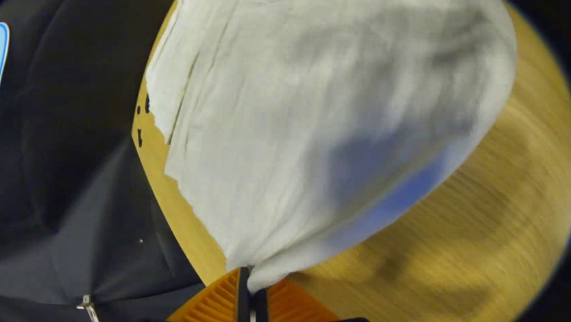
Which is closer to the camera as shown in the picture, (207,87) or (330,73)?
(330,73)

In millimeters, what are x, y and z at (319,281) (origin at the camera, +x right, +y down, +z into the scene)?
(25, 89, 124)

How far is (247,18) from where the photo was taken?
0.547ft

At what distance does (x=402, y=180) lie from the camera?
3.75 inches

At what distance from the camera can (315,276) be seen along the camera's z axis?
0.413 feet

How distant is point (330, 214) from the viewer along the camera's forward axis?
120mm

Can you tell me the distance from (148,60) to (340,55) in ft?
1.625

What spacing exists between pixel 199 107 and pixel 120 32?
354mm

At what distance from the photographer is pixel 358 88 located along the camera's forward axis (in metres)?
0.111

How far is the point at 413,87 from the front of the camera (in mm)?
93

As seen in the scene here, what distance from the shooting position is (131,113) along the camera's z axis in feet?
1.454

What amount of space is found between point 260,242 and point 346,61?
0.151 m

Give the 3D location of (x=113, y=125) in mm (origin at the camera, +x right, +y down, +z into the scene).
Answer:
(-410, -106, 405)

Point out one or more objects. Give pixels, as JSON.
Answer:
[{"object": "wooden table", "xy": [488, 249]}]

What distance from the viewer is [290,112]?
5.62 inches

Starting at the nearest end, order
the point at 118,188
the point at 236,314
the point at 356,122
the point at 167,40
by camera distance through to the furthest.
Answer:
the point at 236,314, the point at 356,122, the point at 167,40, the point at 118,188

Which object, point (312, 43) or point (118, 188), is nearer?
point (312, 43)

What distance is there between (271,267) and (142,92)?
0.500 m
